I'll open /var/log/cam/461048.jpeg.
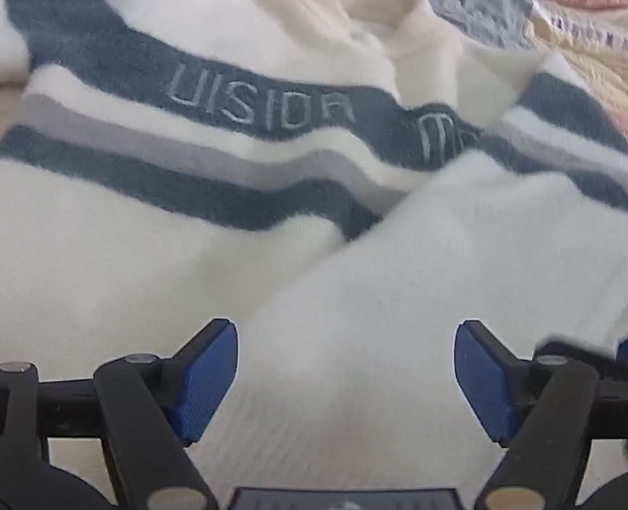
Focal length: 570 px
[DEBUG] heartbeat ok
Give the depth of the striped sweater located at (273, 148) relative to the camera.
Around 14 inches.

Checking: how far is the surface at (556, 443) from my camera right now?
Around 3 inches.

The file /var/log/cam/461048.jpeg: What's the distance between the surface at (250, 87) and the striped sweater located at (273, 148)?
Around 3 inches.

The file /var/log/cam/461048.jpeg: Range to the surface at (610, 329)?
Around 12 inches.

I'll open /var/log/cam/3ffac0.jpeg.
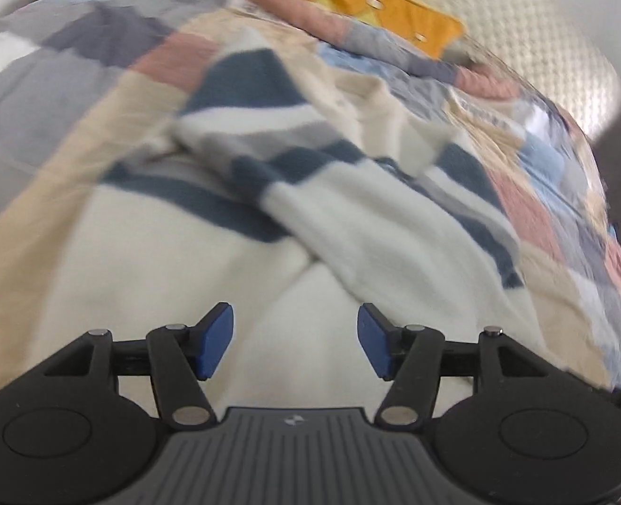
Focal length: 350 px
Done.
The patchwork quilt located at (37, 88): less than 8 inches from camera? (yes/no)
No.

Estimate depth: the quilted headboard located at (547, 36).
Around 37 inches.

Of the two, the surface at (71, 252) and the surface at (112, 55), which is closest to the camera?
The surface at (71, 252).

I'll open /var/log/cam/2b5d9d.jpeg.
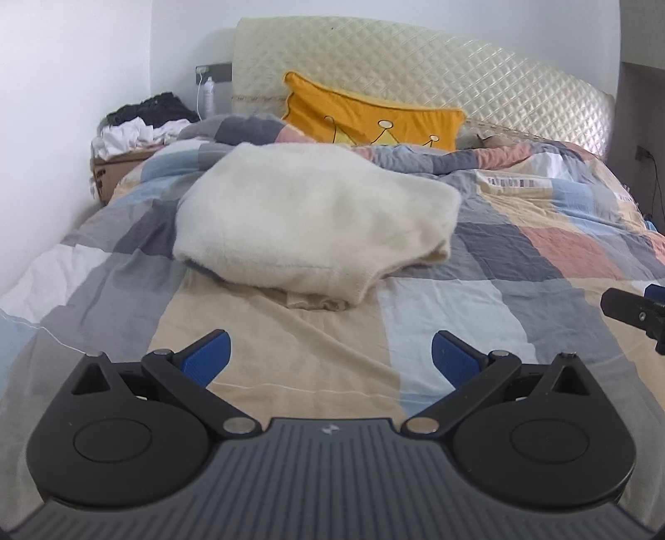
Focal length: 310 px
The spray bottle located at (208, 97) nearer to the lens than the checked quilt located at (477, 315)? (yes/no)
No.

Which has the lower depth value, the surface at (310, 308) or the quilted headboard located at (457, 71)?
The surface at (310, 308).

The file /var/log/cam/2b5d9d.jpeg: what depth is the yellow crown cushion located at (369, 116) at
Around 40 inches.

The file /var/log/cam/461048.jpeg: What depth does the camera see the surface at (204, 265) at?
Around 11 inches.

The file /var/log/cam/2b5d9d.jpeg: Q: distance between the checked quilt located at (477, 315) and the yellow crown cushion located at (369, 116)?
Around 34 inches.

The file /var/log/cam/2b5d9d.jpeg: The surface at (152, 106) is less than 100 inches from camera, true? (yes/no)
Yes.

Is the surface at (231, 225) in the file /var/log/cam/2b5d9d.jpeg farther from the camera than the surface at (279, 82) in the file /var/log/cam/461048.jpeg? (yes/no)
No.

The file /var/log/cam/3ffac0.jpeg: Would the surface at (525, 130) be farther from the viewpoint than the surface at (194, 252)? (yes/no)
Yes.

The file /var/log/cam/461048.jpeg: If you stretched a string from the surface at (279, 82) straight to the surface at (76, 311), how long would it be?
Around 11 inches.

